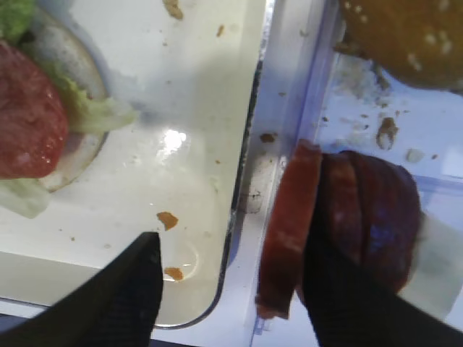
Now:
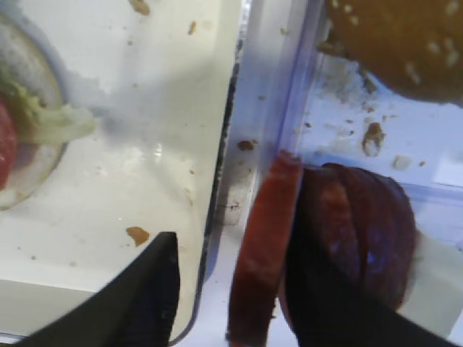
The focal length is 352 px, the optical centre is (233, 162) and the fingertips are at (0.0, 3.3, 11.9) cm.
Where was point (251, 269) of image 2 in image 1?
[280, 237]
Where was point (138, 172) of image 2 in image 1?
[169, 162]
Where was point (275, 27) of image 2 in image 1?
[295, 29]
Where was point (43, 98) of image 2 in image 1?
[89, 92]
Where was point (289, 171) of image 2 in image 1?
[311, 155]
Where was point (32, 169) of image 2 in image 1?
[77, 156]
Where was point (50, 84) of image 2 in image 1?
[95, 80]
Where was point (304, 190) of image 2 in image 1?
[323, 171]
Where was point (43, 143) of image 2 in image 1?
[87, 132]
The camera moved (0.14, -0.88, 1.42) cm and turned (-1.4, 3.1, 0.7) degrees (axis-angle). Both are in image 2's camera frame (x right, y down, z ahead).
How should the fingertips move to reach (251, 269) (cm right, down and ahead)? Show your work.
Match in image 1: (280, 237)
Lens distortion: small
With the camera's turn undone = (280, 237) rotated by (1.4, -3.1, -0.7) degrees = (261, 227)
Disparity in y = 227 − 269 = -42 px
Pixels from centre = 227 − 162 = 65 px
Depth = (focal length × move down − pixels from centre × move ahead) ÷ disparity = (352 × (-0.88) − 65 × 1.42) ÷ (-42) = (-309.76 − 92.3) ÷ (-42) = -402.06 ÷ (-42) = 9.6 cm
Right of the camera = (x − centre x) × depth ÷ focal length = (251 − 233) × 9.6 ÷ 352 = 0.5 cm
Down from the camera = (y − centre y) × depth ÷ focal length = (269 − 162) × 9.6 ÷ 352 = 2.9 cm
From the fingertips = (right, down, depth) − fingertips = (0.5, 2.9, 9.6) − (0.0, 3.3, 11.9) = (0.5, -0.4, -2.3) cm
Between the fingers? maybe
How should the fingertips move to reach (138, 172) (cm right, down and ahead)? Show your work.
Match in image 1: (169, 162)
Lens distortion: small
With the camera's turn undone = (169, 162) rotated by (1.4, -3.1, -0.7) degrees = (149, 154)
Disparity in y = 154 − 172 = -18 px
Pixels from centre = 154 − 162 = -8 px
Depth = (focal length × move down − pixels from centre × move ahead) ÷ disparity = (352 × (-0.88) − (-8) × 1.42) ÷ (-18) = (-309.76 − (-11.36)) ÷ (-18) = -298.4 ÷ (-18) = 16.6 cm
Right of the camera = (x − centre x) × depth ÷ focal length = (138 − 233) × 16.6 ÷ 352 = -4.5 cm
Down from the camera = (y − centre y) × depth ÷ focal length = (172 − 162) × 16.6 ÷ 352 = 0.5 cm
From the fingertips = (right, down, depth) − fingertips = (-4.5, 0.5, 16.6) − (0.0, 3.3, 11.9) = (-4.5, -2.8, 4.7) cm
Between the fingers? no
